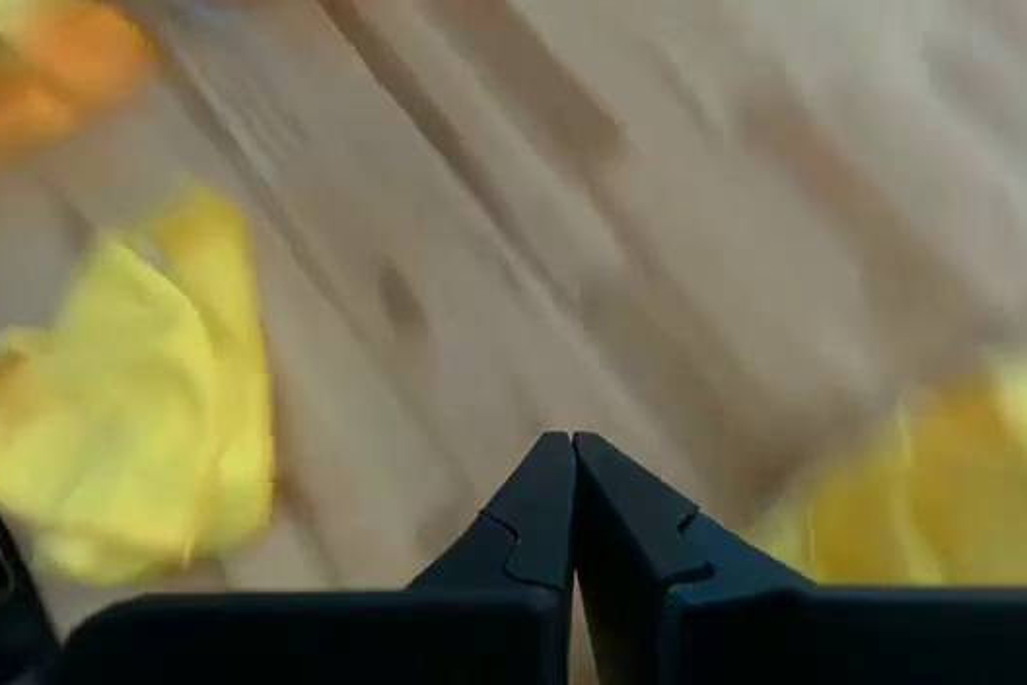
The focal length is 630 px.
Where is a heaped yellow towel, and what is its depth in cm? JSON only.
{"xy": [119, 405], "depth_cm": 30.1}
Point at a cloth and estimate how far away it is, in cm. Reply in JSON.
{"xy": [6, 69], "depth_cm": 36.9}
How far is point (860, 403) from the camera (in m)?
0.30
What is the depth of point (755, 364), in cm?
31.1
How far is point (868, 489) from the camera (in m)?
0.22
